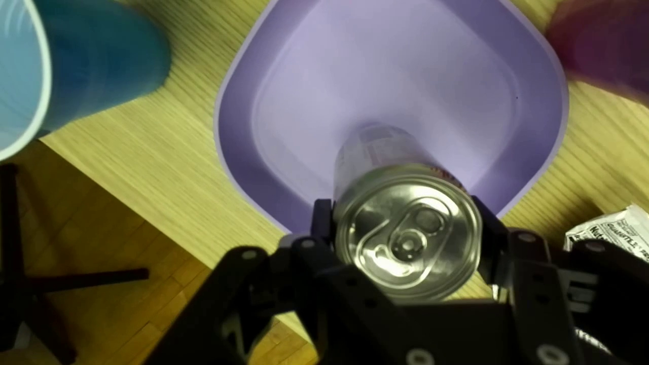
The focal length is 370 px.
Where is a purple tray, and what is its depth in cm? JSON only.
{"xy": [440, 67], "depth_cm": 22.9}
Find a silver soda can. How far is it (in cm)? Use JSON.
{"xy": [406, 216], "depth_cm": 14.0}
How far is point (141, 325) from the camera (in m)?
1.282
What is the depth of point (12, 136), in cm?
17.5
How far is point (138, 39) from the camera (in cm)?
21.0
